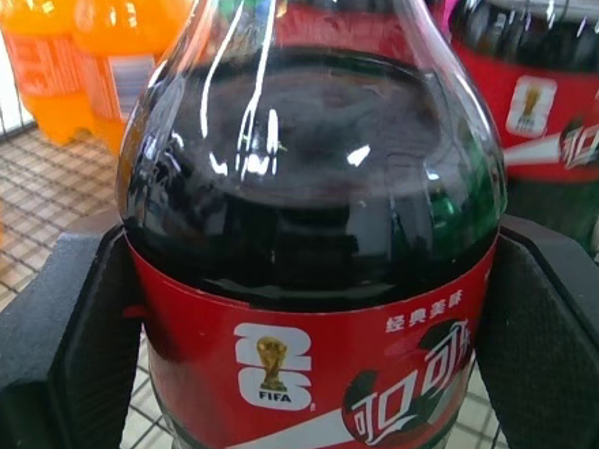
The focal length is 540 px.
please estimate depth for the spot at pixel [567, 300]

About 7.1 cm.

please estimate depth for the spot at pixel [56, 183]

About 27.9 cm.

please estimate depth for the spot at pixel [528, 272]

About 7.8 cm.

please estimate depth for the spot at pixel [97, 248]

About 7.4 cm.

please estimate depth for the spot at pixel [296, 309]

About 6.5 cm.

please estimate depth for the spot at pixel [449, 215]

About 6.9 cm.

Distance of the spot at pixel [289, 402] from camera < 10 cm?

Yes.

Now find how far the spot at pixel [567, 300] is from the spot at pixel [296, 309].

About 3.4 cm apart.

